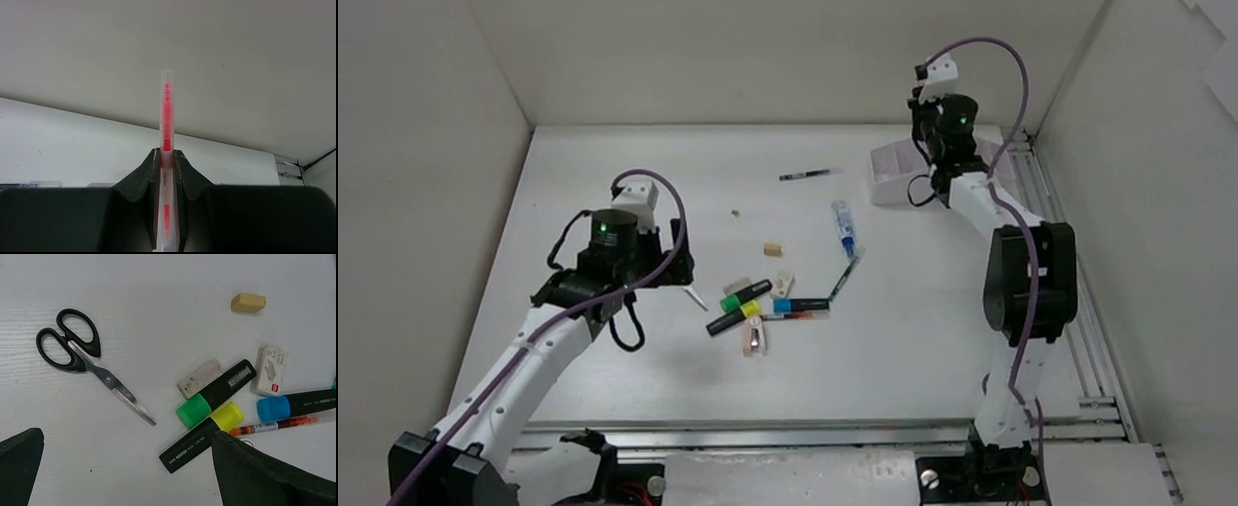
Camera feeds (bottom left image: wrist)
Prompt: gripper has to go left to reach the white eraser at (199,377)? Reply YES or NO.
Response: NO

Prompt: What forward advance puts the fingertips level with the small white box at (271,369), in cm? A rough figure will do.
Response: approx. 15cm

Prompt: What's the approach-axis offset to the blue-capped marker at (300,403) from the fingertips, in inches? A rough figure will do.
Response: approx. 5in

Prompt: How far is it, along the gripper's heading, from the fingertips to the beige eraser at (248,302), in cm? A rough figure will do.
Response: approx. 20cm

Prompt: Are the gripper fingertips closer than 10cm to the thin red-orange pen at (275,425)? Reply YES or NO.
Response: NO

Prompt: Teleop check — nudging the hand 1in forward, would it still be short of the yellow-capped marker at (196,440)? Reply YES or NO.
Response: YES

